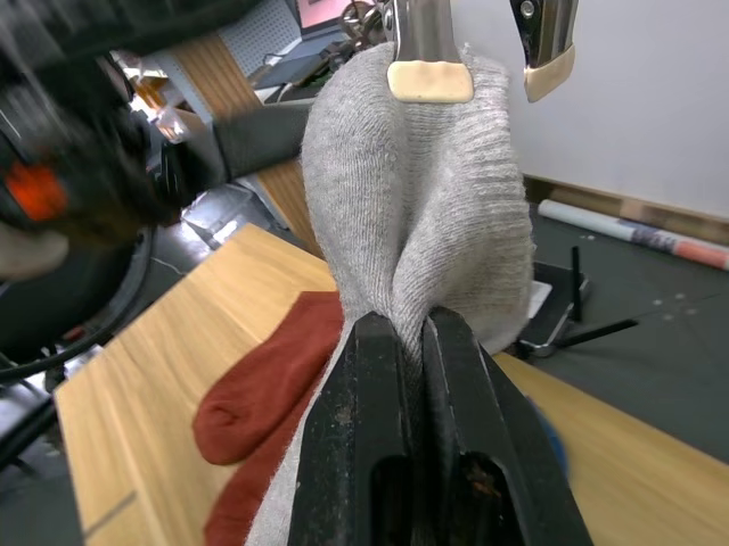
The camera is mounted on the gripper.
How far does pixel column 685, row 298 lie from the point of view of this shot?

885 millimeters

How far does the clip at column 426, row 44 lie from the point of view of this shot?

113 millimeters

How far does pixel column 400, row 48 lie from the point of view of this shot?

115 millimeters

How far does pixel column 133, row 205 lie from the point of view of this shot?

133 millimeters

